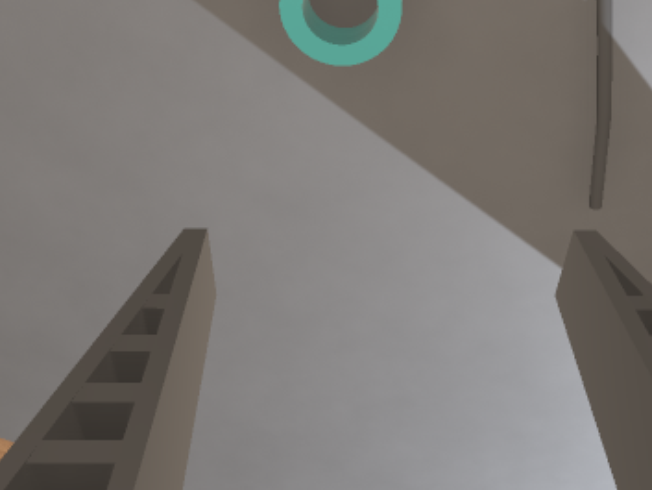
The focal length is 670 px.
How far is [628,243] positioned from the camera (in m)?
0.359

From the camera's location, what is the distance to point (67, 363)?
47.5 centimetres

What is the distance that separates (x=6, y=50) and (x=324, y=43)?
0.523 ft

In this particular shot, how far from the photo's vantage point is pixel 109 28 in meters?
0.308

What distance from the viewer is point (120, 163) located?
0.359 metres

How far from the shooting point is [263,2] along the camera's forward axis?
11.51 inches

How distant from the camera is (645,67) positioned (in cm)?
29.3

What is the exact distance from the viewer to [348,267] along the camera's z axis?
0.391 meters

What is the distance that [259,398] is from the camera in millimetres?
480

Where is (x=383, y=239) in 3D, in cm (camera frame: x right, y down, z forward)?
(3.2, -0.4, 37.4)

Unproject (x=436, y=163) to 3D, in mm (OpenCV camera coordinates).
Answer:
(57, -42, 338)

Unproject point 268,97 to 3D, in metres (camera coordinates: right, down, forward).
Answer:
(-0.028, -0.073, 0.323)

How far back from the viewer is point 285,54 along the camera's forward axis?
0.308 meters
